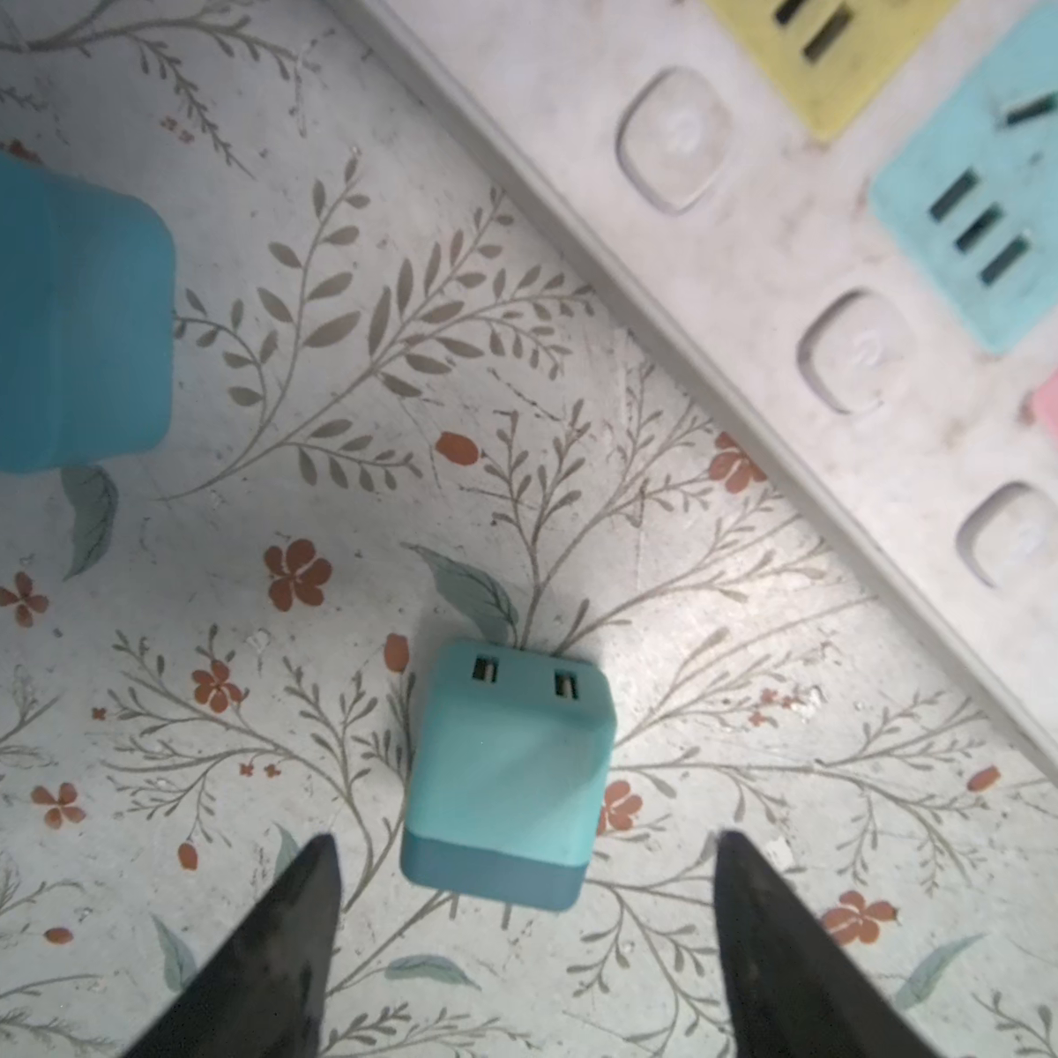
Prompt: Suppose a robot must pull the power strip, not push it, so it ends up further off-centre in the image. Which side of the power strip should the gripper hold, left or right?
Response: Right.

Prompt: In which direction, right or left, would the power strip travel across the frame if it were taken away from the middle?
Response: Right.

